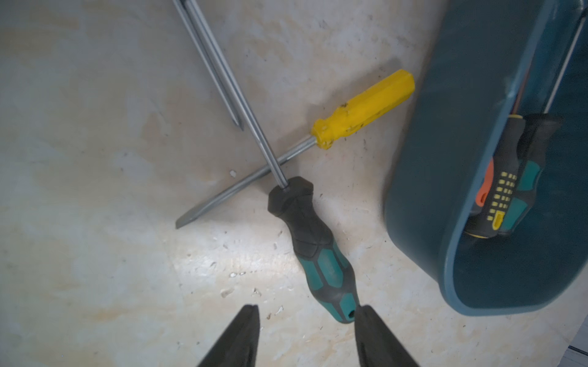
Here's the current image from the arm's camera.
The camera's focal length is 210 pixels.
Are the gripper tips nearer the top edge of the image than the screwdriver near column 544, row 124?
no

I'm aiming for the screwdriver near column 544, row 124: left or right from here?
right

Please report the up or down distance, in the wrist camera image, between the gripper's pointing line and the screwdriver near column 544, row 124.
up by 6 centimeters

